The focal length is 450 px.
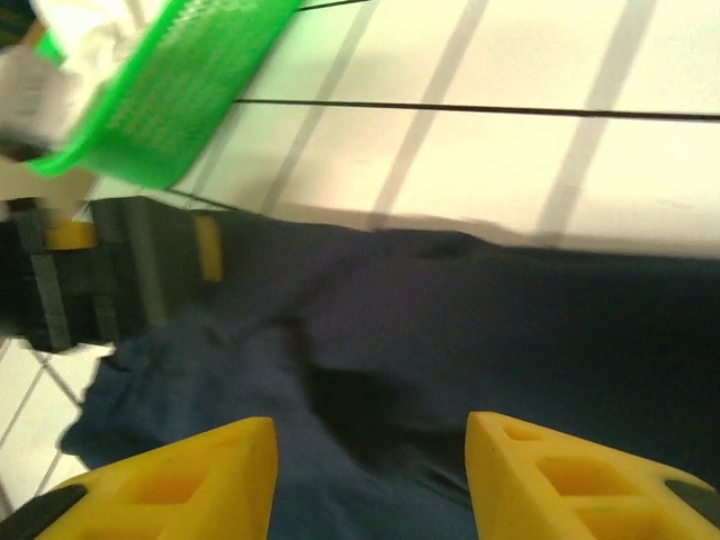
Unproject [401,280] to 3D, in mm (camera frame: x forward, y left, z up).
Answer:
(206, -19, -3)

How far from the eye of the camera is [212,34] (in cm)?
34.8

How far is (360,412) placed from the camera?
0.659 feet

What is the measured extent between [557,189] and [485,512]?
17.7 centimetres

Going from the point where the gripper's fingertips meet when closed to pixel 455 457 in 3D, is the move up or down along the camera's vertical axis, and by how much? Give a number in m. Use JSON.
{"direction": "down", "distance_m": 0.039}

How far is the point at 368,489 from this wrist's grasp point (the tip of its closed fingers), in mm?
108

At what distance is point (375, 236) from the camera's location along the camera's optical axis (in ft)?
0.74

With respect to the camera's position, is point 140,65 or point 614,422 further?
point 140,65

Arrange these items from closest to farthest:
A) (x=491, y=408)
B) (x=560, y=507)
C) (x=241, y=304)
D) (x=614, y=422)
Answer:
1. (x=560, y=507)
2. (x=614, y=422)
3. (x=491, y=408)
4. (x=241, y=304)

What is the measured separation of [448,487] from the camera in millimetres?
175

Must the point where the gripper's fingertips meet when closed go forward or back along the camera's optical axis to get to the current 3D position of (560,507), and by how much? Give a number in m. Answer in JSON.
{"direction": "back", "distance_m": 0.037}

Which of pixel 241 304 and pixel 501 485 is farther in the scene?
pixel 241 304

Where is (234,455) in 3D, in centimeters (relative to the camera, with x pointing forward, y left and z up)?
(7.2, 2.0, -2.9)

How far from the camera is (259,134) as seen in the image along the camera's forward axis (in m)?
0.37

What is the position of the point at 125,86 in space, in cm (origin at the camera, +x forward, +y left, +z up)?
(31.2, 16.6, 13.4)

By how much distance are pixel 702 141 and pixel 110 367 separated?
1.301 ft

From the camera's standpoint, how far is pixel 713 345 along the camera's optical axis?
14.7 centimetres

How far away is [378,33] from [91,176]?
14.89 inches

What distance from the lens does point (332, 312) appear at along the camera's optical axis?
0.728ft

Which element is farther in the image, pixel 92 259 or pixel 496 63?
pixel 496 63

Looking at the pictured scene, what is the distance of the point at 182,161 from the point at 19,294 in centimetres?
23.8

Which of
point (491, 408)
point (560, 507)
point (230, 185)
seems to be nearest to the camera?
point (560, 507)

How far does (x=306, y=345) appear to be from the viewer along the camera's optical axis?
0.721ft

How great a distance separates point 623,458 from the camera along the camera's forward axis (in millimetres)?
68

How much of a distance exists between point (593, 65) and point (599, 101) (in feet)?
0.08

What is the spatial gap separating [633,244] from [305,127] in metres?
0.24

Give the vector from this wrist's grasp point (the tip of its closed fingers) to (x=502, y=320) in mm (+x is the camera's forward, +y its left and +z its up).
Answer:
(86, -55, 16)
